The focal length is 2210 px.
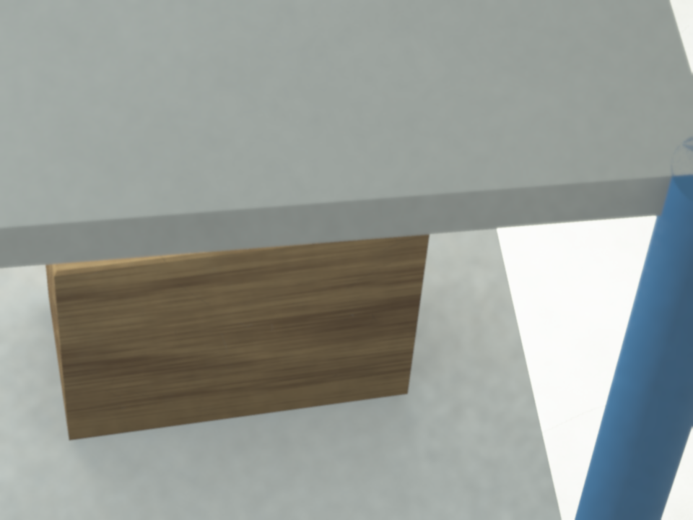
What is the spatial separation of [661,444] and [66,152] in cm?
14.5

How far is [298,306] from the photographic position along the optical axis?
1.781ft

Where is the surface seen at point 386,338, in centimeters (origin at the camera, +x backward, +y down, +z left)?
(-56.2, 2.0, -1.0)

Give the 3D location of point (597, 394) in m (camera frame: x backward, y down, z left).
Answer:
(-1.036, 0.063, -0.118)

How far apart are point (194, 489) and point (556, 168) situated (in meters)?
0.196

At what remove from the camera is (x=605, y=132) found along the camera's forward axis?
40.9cm

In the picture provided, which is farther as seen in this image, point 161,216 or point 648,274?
point 648,274

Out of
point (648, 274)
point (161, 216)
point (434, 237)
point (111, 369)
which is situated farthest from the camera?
point (434, 237)

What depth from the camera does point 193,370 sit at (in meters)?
0.557

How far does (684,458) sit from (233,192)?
0.654 m

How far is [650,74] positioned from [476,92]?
1.34 inches

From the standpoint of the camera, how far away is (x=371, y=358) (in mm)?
568

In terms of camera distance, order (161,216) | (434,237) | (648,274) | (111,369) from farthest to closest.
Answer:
(434,237), (111,369), (648,274), (161,216)

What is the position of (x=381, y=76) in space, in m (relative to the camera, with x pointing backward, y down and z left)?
(-0.414, -0.034, -0.007)

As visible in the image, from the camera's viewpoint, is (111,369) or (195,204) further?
(111,369)

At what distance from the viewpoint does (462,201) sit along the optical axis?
40.1 centimetres

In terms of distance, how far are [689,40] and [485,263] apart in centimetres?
58.9

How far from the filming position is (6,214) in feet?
1.280

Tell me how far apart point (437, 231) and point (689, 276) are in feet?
0.162

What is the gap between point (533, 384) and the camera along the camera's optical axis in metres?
1.037

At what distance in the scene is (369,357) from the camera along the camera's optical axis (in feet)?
1.862

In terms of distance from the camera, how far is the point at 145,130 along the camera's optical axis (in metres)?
0.403

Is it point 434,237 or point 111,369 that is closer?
point 111,369
